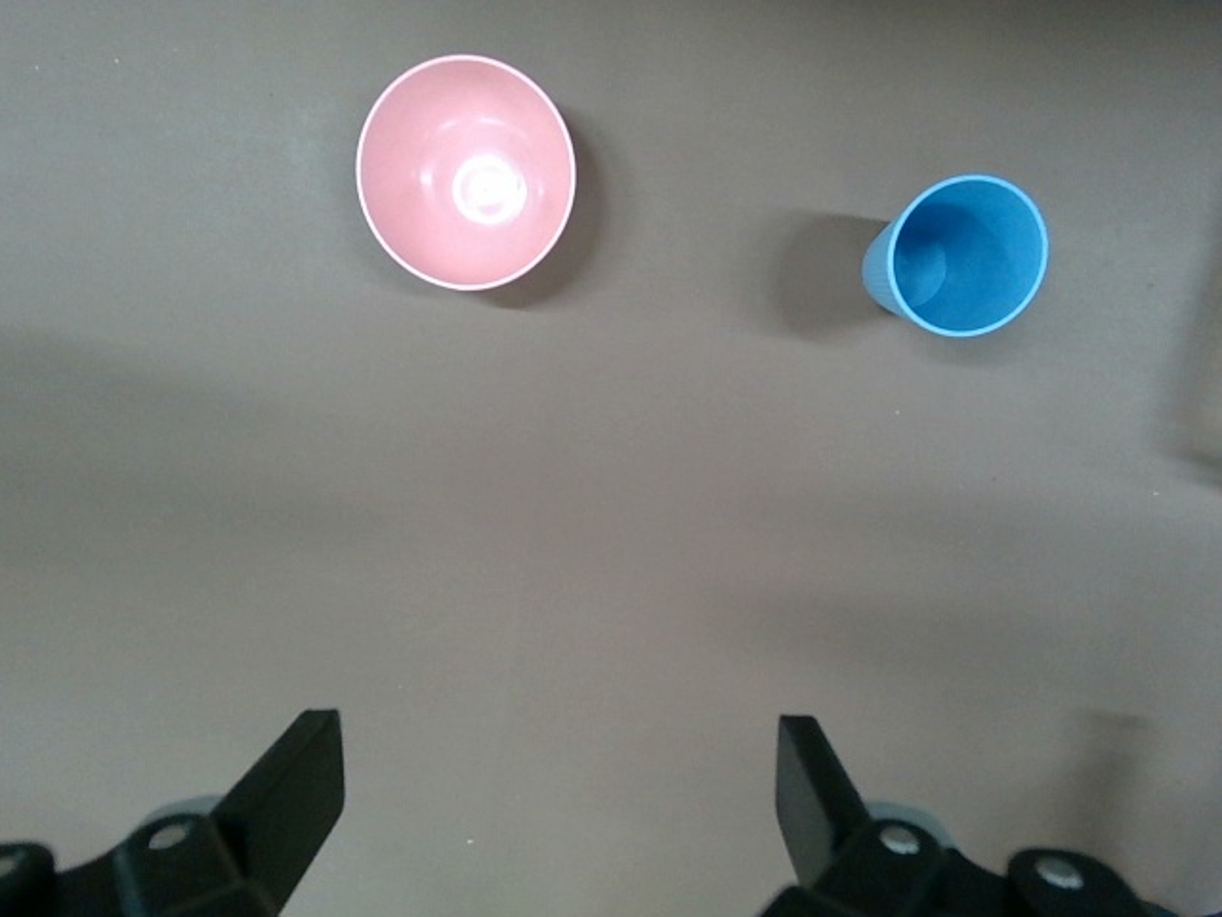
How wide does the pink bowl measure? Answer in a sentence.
To fit around the pink bowl, the fingers should spread 136mm.
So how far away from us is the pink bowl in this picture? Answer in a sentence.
By my estimate, the pink bowl is 491mm from the camera.
